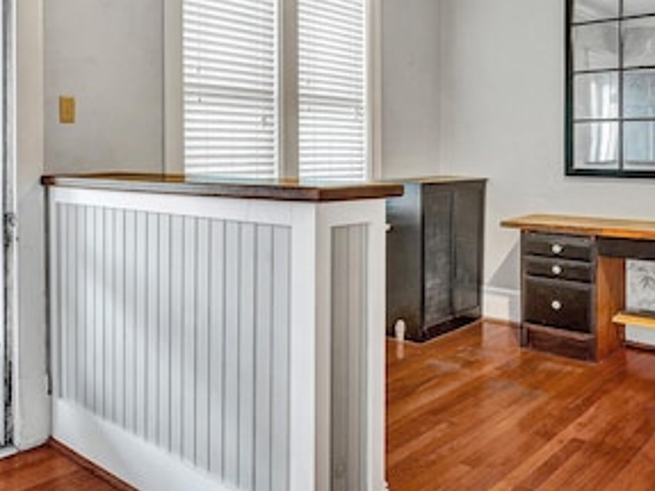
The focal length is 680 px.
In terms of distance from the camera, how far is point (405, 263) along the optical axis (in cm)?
445

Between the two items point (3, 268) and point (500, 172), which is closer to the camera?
point (3, 268)

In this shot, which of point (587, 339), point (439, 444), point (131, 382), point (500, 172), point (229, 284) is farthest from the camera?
point (500, 172)

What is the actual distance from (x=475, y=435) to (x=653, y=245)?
1672 mm

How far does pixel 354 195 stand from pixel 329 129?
8.04 feet

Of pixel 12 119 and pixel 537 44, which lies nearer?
pixel 12 119

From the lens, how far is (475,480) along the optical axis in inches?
108

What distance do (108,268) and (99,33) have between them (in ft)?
3.48

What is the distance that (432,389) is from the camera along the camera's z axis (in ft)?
12.0

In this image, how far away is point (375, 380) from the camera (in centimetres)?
211

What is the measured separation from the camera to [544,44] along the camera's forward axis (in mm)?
4755

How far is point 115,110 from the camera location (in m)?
2.87

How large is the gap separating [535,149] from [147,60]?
2951 millimetres

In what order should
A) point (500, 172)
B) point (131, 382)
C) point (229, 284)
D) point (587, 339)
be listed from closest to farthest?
point (229, 284) → point (131, 382) → point (587, 339) → point (500, 172)

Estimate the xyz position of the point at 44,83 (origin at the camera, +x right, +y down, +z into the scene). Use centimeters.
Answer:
(-114, -65, 256)

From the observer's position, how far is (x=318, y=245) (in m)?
1.82

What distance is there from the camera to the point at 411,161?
500 cm

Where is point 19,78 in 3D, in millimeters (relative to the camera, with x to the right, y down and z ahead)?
(-1202, -647, 2462)

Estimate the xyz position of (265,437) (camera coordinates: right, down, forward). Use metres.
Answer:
(-0.19, 0.53, 2.02)

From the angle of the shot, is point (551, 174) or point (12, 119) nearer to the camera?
point (12, 119)

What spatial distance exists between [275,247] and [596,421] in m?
2.13

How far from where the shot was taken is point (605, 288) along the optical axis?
170 inches

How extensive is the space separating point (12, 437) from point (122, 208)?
1.12 meters
